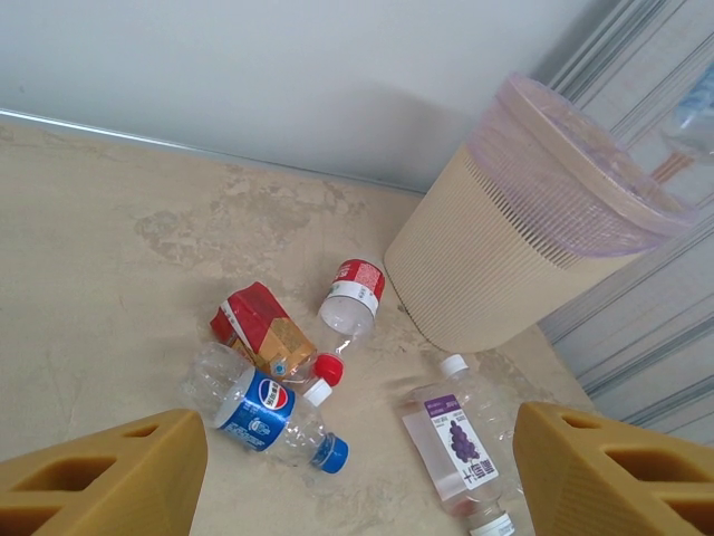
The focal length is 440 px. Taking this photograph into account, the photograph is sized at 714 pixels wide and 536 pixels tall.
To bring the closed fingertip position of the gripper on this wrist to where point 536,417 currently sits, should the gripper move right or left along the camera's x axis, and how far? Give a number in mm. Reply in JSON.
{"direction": "right", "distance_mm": 35}

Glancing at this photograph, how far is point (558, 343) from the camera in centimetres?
83.8

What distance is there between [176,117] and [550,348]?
728mm

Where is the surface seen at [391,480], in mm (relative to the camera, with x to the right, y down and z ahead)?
(38, 211, 425)

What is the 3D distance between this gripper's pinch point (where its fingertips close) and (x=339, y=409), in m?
0.374

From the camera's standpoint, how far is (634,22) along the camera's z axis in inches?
29.35

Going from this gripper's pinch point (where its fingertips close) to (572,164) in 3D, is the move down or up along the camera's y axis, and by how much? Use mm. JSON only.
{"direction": "up", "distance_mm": 132}

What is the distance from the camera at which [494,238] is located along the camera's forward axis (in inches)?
19.48

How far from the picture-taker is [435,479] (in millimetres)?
441

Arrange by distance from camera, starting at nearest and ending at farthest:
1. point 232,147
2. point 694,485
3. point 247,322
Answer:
point 694,485 < point 247,322 < point 232,147

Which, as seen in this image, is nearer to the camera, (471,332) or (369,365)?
(369,365)

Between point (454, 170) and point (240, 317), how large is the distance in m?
0.323

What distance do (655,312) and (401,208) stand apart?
1.524 ft

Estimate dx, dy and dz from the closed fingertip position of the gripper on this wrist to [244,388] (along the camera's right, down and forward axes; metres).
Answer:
(-0.085, 0.062, 0.246)

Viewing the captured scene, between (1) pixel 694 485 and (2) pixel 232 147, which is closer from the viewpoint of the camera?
(1) pixel 694 485

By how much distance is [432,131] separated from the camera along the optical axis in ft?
2.941

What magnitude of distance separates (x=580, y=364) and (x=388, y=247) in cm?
44.2

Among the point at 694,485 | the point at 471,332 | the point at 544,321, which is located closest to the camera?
the point at 694,485

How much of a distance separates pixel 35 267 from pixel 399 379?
0.390 metres

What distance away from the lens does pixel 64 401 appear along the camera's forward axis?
323mm

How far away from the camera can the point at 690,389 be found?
26.67 inches

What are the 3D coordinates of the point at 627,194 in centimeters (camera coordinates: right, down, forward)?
(25.7, -6.6, 40.2)

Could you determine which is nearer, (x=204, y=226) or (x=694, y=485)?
(x=694, y=485)

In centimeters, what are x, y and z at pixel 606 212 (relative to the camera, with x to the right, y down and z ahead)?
(24.6, -5.1, 41.9)

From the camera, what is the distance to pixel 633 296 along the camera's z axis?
0.742 meters

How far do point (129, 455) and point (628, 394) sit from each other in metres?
0.867

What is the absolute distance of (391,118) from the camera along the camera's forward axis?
32.50 inches
